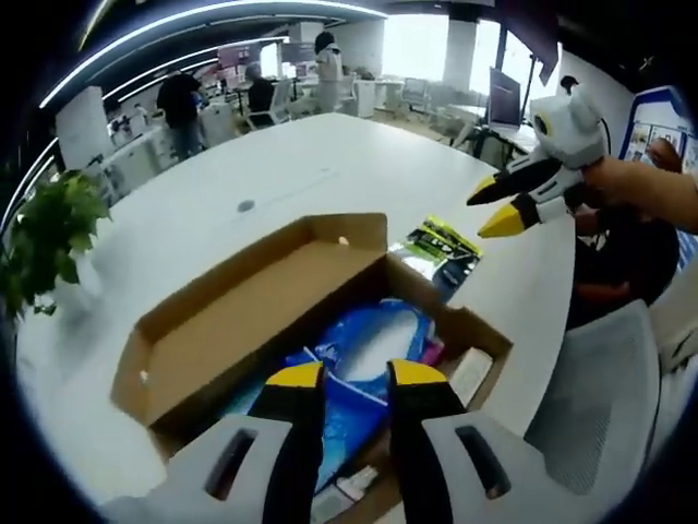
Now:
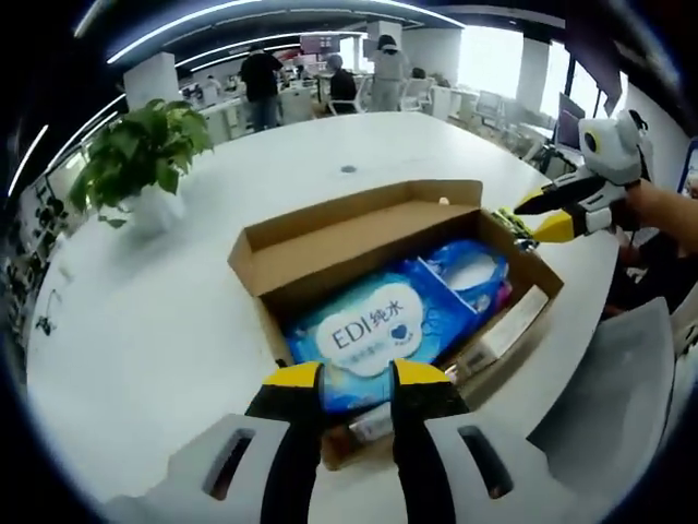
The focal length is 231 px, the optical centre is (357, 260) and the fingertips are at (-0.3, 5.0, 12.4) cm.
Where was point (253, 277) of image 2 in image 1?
[146, 395]
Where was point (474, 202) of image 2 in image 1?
[379, 243]
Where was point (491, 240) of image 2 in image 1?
[407, 294]
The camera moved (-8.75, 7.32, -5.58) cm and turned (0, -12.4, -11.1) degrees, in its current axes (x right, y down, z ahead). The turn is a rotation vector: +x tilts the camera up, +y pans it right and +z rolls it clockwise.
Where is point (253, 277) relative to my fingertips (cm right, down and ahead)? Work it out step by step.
Same point in image 1: (146, 395)
Lens distortion: too large to triangulate
Depth by eye ≈ 22.0 cm
Right of the camera ≈ -10.7 cm
Down from the camera ≈ 1.8 cm
From the fingertips = (right, down, depth) - fingertips = (-10.7, 1.8, 22.0) - (-0.3, 5.0, 12.4) = (-10.4, -3.2, 9.6) cm
Is that point where the fingertips would close? no
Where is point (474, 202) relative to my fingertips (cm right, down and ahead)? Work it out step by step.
Same point in image 1: (379, 243)
Lens distortion: too large to triangulate
Depth by eye ≈ 28.5 cm
Right of the camera ≈ 16.4 cm
Down from the camera ≈ -8.0 cm
From the fingertips = (right, down, depth) - fingertips = (16.4, -8.0, 28.5) - (-0.3, 5.0, 12.4) = (16.7, -13.0, 16.1) cm
Is that point where the fingertips would close? no
